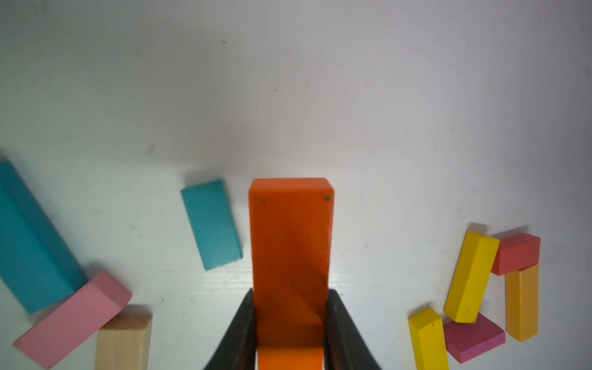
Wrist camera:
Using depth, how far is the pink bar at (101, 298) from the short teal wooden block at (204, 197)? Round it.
0.10 m
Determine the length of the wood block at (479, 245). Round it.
0.09 m
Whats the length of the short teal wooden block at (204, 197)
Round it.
0.06 m
